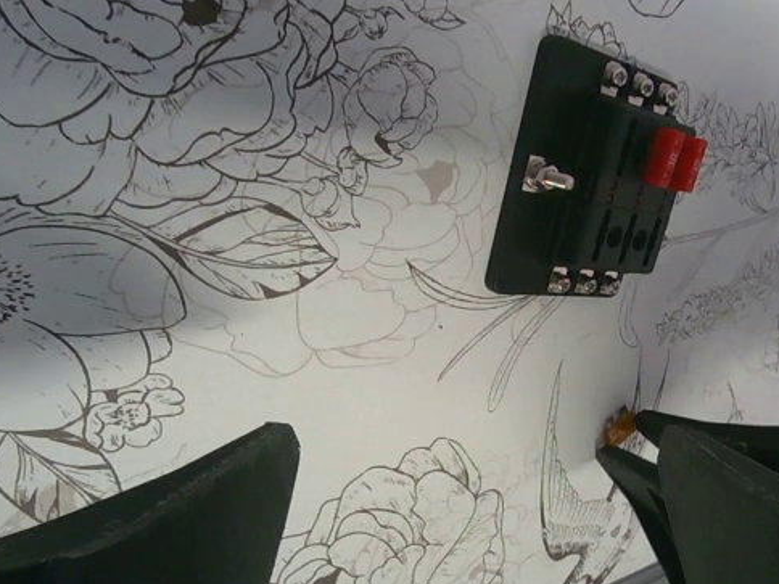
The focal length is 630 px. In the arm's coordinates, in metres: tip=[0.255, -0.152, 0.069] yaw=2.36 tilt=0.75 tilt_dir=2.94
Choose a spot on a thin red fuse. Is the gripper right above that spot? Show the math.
Thin red fuse: pixel (668, 140)
Spot straight below the gripper: (332, 339)
Gap right in the picture ≈ 0.117 m
Gap up in the picture ≈ 0.051 m
Picture right, in the arm's axes = (cos(yaw), sin(yaw)) = (cos(2.36), sin(2.36)) = (-0.710, 0.704)
Picture up, in the arm's axes = (-sin(yaw), cos(yaw)) = (-0.704, -0.710)
Move = gap right · picture right + gap up · picture up = 0.117 · (-0.710, 0.704) + 0.051 · (-0.704, -0.710) = (-0.119, 0.046) m
New position = tip + move = (0.255, -0.152) + (-0.119, 0.046) = (0.136, -0.106) m
Distance to move = √((-0.119)² + 0.046²) = 0.128 m
Lined up (within 0.02 m)? 0.128 ≥ 0.02, so no
